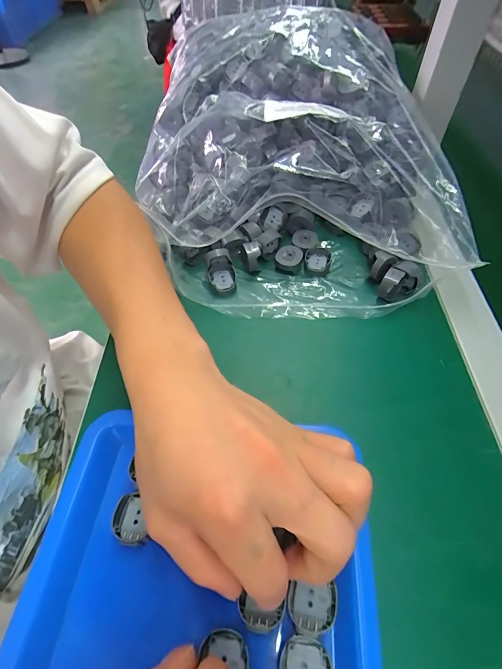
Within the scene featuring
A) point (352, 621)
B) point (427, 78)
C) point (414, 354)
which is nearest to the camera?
point (352, 621)

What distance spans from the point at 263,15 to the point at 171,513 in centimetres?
51.0

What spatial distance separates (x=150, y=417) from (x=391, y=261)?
25.0 centimetres

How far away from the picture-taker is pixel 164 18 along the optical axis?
1.376m

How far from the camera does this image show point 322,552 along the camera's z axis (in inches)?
5.85

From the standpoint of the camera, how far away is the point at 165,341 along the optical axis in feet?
0.654

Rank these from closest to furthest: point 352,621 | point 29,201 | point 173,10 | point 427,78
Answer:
point 352,621, point 29,201, point 427,78, point 173,10

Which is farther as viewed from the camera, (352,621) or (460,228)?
(460,228)

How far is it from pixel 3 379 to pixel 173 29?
1.669m

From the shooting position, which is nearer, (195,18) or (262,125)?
(262,125)

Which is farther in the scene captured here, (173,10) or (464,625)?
(173,10)

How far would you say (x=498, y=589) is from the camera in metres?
0.195

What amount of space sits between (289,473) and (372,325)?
0.605 ft

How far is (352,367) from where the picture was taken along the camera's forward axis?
282 mm

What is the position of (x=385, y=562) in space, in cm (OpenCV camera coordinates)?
(8.1, 13.7, 21.0)

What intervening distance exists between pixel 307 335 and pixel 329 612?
18.5 cm

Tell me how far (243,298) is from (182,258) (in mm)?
77

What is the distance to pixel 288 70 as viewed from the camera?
36.7 cm

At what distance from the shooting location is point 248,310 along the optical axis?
1.033 ft

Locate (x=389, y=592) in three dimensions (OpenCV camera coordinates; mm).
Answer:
(80, 149, 202)

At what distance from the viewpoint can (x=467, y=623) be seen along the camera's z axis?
0.188 meters

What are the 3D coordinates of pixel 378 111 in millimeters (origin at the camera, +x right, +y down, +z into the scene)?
(127, -222, 347)

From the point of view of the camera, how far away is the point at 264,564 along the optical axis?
14.4 centimetres
